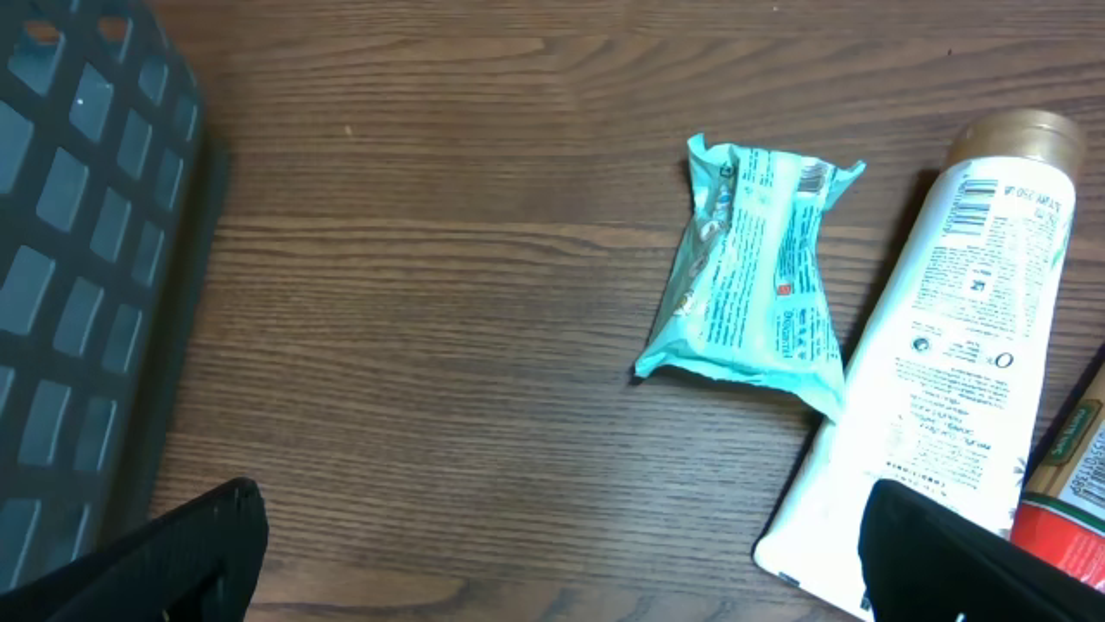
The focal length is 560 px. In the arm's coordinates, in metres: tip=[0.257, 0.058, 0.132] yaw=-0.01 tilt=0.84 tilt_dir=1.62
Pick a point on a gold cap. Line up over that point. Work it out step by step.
Gold cap: at (1033, 135)
Going straight down, the gripper lands at: (574, 528)
Offset right in the image ≈ 0.186 m
Offset up in the image ≈ 0.146 m
Image right, in the arm's axes = (cos(yaw), sin(yaw)) = (cos(-0.01), sin(-0.01)) = (1.000, -0.010)
Image up, in the arm's axes = (-sin(yaw), cos(yaw)) = (0.010, 1.000)
Move = offset right * image right + offset up * image up = 0.186 * (1.000, -0.010) + 0.146 * (0.010, 1.000) = (0.187, 0.144) m
Target = tip + move = (0.257, 0.058) + (0.187, 0.144) = (0.444, 0.202) m
Distance to move = sqrt(0.187^2 + 0.144^2) = 0.236 m
Lined up before the move (within 0.02 m)? 0.236 >= 0.02, so no
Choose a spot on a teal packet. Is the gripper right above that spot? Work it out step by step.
Teal packet: at (743, 329)
Going straight down, the gripper lands at: (574, 528)
Offset right in the image ≈ 0.067 m
Offset up in the image ≈ 0.074 m
Image right, in the arm's axes = (cos(yaw), sin(yaw)) = (cos(-0.01), sin(-0.01)) = (1.000, -0.010)
Image up, in the arm's axes = (-sin(yaw), cos(yaw)) = (0.010, 1.000)
Move = offset right * image right + offset up * image up = 0.067 * (1.000, -0.010) + 0.074 * (0.010, 1.000) = (0.068, 0.073) m
Target = tip + move = (0.257, 0.058) + (0.068, 0.073) = (0.325, 0.131) m
Distance to move = sqrt(0.068^2 + 0.073^2) = 0.100 m
Lined up (within 0.02 m)? 0.100 >= 0.02, so no
